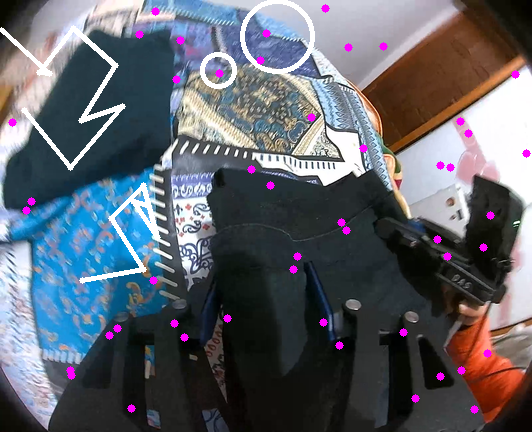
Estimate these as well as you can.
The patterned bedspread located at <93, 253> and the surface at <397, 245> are 0.28 m apart.
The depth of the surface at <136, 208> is 0.13 m.
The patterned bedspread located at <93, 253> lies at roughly 0.13 m from the camera.
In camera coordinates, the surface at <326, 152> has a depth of 0.27 m.
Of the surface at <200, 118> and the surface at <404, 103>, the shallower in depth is the surface at <200, 118>.
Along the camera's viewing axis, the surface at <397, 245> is 0.16 m out.
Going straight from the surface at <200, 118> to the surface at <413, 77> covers 2.20 m.
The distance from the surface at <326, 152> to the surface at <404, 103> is 1.97 m.
